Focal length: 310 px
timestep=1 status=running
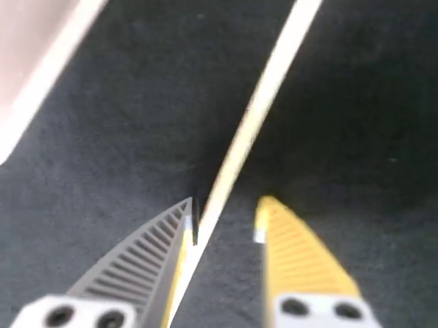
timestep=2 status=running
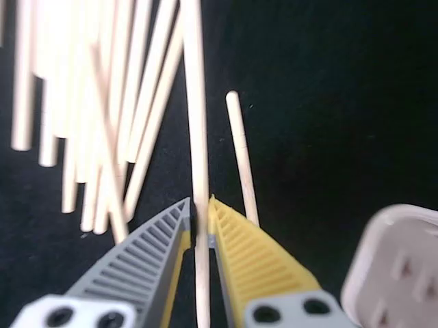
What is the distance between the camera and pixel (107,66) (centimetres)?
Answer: 14.7 cm.
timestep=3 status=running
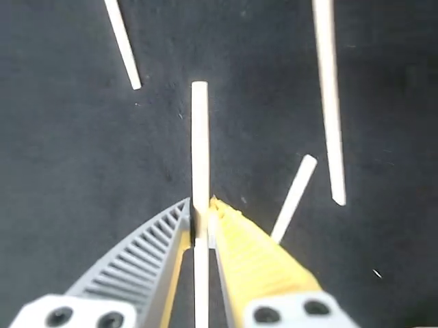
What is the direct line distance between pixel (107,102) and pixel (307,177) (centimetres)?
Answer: 13.1 cm.
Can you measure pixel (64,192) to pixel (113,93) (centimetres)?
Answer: 7.9 cm.
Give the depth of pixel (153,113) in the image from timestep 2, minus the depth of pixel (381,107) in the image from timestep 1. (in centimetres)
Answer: 4.4 cm.
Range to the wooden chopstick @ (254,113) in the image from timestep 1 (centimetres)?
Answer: 11.5 cm.
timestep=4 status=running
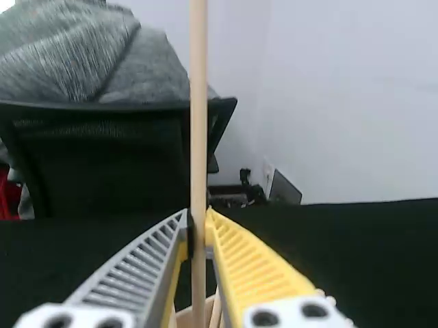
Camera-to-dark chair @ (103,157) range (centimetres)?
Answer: 59.4 cm.
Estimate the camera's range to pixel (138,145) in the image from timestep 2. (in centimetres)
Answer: 15.4 cm.
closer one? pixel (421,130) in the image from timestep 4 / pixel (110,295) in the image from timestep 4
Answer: Pixel (110,295) in the image from timestep 4.
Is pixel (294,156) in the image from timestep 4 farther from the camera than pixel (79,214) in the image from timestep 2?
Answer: Yes.
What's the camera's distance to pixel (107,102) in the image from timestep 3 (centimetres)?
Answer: 18.7 cm.
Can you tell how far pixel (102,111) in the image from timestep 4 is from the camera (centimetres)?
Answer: 52.3 cm.
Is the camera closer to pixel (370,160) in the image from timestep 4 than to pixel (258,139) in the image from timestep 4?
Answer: Yes.
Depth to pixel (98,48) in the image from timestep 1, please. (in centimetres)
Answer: 11.7 cm.
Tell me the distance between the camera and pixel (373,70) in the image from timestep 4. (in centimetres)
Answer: 94.3 cm.
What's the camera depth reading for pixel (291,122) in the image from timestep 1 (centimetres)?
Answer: 11.4 cm.
